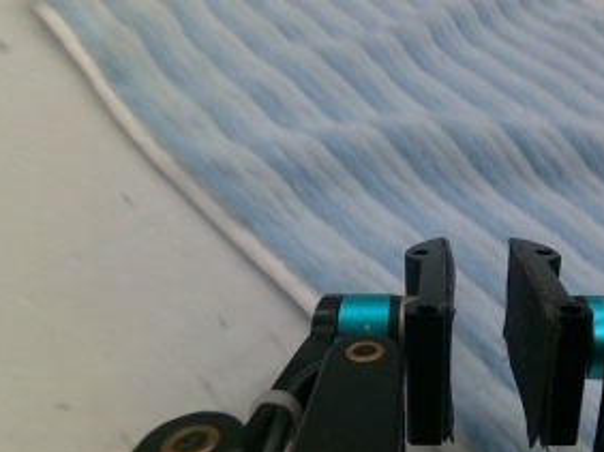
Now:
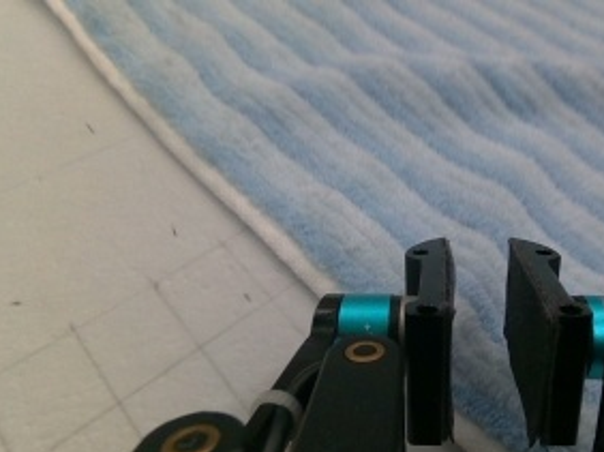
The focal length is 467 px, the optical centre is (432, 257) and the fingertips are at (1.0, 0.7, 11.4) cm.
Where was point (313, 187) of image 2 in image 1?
[350, 254]
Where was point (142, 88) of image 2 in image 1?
[165, 144]
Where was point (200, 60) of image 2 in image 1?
[225, 117]
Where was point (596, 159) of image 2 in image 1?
out of view
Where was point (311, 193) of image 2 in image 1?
[347, 261]
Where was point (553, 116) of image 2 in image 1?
[578, 183]
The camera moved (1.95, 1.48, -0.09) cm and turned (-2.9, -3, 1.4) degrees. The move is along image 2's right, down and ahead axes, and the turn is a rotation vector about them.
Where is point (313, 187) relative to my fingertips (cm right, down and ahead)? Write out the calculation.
Same point in image 1: (350, 254)
Lens distortion: small
Without the rotation = (350, 254) rotated by (2.9, 3, -1.4) degrees = (375, 232)
Disparity in x = 375 − 313 = 62 px
Pixels from centre = 375 − 432 = -57 px
Depth = (focal length × move right − pixels from centre × move ahead) ÷ disparity = (467 × 1.95 − (-57) × (-0.09)) ÷ 62 = (910.65 − 5.13) ÷ 62 = 905.52 ÷ 62 = 14.6 cm
Right of the camera = (x − centre x) × depth ÷ focal length = (313 − 432) × 14.6 ÷ 467 = -3.7 cm
Down from the camera = (y − centre y) × depth ÷ focal length = (187 − 257) × 14.6 ÷ 467 = -2.2 cm
From the fingertips = (right, down, depth) − fingertips = (-3.7, -2.2, 14.6) − (1.0, 0.7, 11.4) = (-4.7, -2.9, 3.2) cm
Between the fingers? no
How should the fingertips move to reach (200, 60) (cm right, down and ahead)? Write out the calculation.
Same point in image 1: (225, 117)
Lens distortion: small
Without the rotation = (225, 117) rotated by (2.9, 3, -1.4) degrees = (247, 99)
Disparity in x = 247 − 200 = 47 px
Pixels from centre = 247 − 432 = -185 px
Depth = (focal length × move right − pixels from centre × move ahead) ÷ disparity = (467 × 1.95 − (-185) × (-0.09)) ÷ 47 = (910.65 − 16.65) ÷ 47 = 894 ÷ 47 = 19.0 cm
Right of the camera ≈ -9.6 cm
Down from the camera ≈ -8.1 cm
From the fingertips = (right, down, depth) − fingertips = (-9.6, -8.1, 19.0) − (1.0, 0.7, 11.4) = (-10.6, -8.8, 7.6) cm
Between the fingers? no
